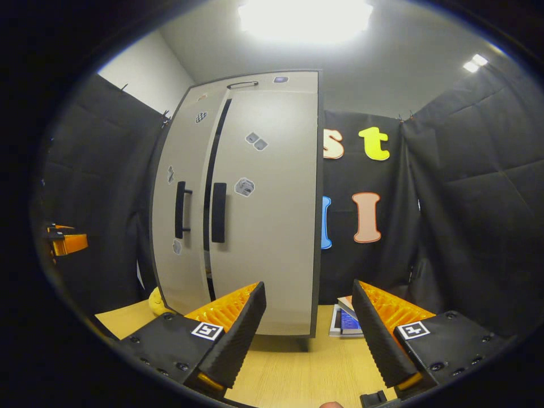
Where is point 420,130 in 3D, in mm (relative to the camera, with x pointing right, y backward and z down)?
(852, -717, -523)

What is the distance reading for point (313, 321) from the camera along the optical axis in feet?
1.243

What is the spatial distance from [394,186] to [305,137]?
2.651ft

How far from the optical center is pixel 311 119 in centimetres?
42.2

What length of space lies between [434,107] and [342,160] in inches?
28.01

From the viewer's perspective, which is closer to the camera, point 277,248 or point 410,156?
point 277,248

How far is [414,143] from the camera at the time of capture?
788 millimetres

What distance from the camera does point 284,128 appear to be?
40.4cm

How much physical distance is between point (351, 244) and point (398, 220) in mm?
329

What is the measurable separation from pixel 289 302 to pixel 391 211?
0.847m

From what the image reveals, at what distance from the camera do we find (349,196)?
91.6 cm

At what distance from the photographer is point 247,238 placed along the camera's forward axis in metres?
0.373

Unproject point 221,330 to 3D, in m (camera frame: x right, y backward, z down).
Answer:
(-0.030, -0.068, 0.071)

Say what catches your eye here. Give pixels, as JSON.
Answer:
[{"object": "thin dark slit", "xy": [207, 212]}]

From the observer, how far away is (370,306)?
0.282 feet

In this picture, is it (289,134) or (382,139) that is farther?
(382,139)

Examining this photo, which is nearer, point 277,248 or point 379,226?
point 277,248

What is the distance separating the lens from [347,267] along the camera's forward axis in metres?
0.861
